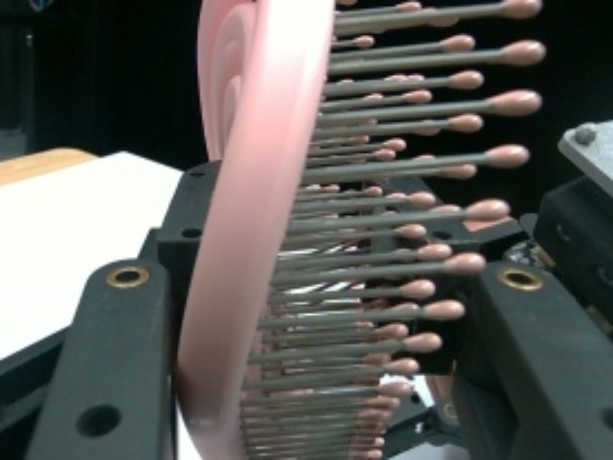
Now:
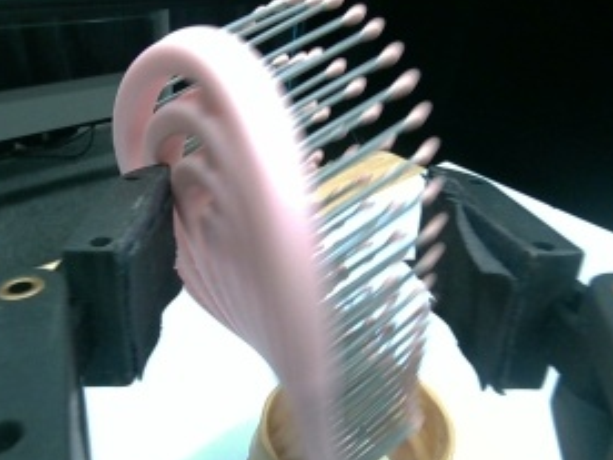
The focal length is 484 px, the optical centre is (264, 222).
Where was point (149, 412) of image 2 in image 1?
out of view
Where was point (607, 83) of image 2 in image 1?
hidden
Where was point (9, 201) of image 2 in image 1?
out of view
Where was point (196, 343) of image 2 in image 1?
out of view
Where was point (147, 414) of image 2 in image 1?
out of view
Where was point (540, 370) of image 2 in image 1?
on the gripper
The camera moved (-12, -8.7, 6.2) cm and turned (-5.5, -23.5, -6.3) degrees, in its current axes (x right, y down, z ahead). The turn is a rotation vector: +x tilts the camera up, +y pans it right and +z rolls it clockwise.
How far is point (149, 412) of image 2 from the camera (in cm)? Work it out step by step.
Match in image 1: out of view, so can't triangulate
Estimated depth ≈ 26.8 cm
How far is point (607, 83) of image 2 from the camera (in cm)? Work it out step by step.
Match in image 1: hidden, so can't triangulate
Estimated depth ≈ 82.8 cm
